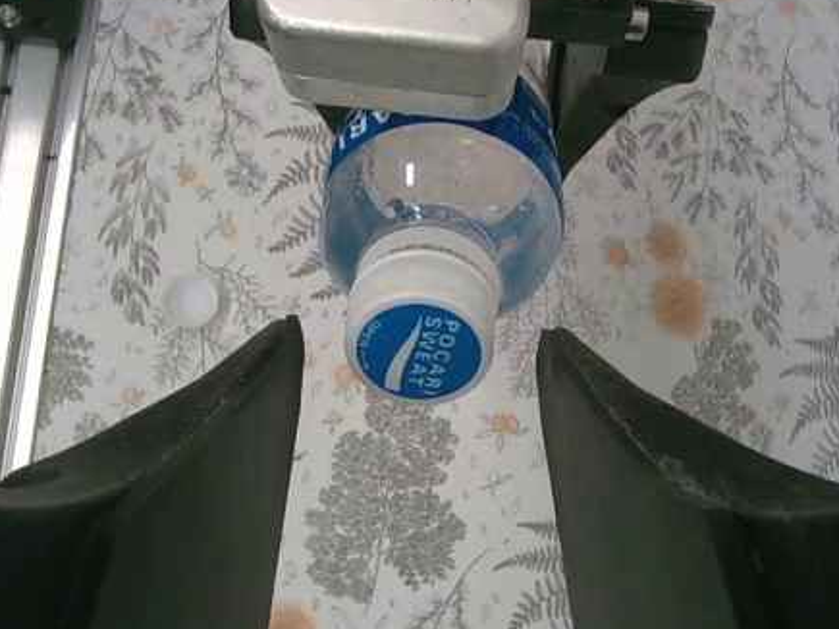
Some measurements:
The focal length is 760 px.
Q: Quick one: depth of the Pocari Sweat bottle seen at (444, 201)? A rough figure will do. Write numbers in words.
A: one hundred seventy-one millimetres
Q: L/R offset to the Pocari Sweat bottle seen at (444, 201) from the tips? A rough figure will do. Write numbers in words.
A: five millimetres to the right
